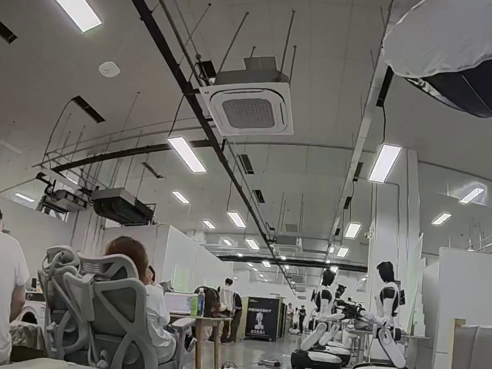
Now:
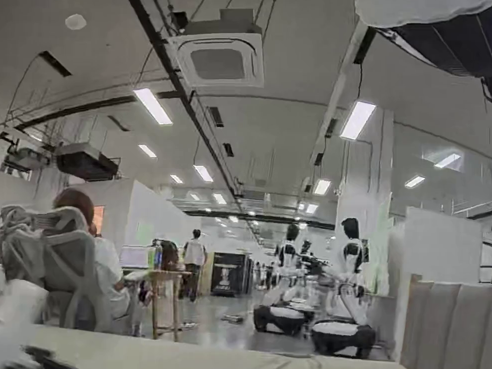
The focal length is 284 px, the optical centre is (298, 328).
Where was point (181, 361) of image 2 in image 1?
out of view
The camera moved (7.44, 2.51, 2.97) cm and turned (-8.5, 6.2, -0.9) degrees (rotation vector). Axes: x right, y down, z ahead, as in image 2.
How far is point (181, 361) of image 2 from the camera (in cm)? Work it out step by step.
Match in image 1: out of view, so can't triangulate
Depth ≈ 82.6 cm
